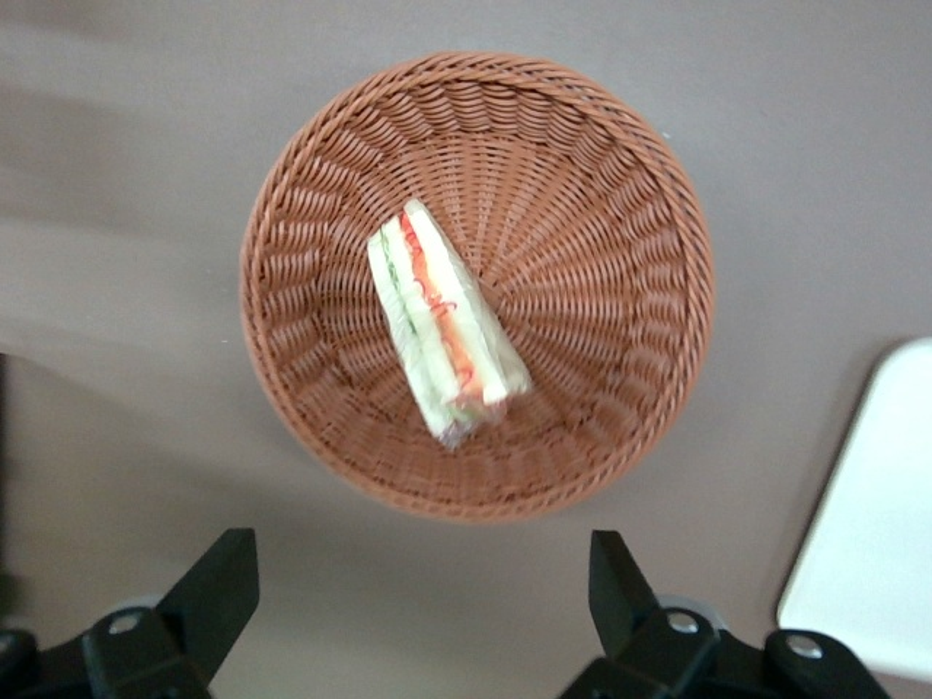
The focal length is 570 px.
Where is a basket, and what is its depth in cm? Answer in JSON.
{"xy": [564, 203], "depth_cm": 37.2}
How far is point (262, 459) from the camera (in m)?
0.447
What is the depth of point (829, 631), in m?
0.458
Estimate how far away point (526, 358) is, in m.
0.398
